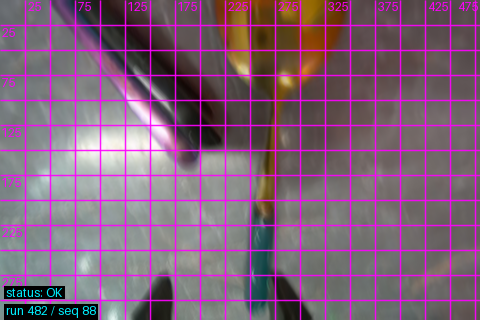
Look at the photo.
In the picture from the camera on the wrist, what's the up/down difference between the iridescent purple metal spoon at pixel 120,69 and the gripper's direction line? 76 mm up
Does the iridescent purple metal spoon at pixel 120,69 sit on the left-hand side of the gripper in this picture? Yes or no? yes
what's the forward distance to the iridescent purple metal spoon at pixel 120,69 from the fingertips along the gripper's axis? 25 mm
